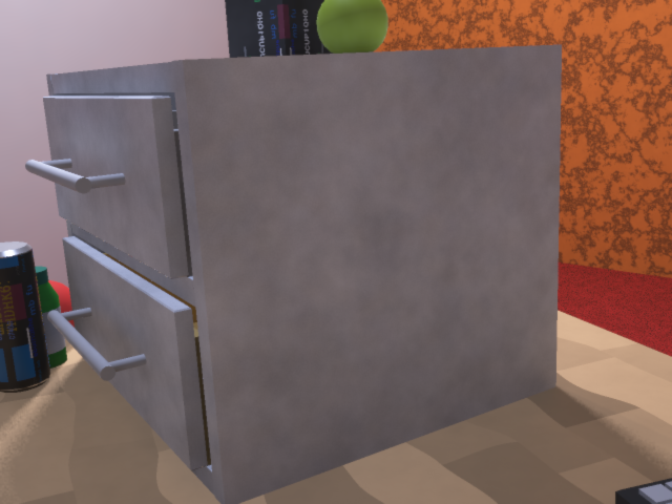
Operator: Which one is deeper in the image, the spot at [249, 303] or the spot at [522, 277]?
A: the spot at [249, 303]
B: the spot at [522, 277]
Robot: B
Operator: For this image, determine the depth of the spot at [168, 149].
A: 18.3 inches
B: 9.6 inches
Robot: A
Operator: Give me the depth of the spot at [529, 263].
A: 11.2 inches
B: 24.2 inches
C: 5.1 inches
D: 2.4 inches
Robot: B
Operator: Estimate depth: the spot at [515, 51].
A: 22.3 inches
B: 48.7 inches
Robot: A
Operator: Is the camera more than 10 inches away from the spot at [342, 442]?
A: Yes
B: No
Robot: A
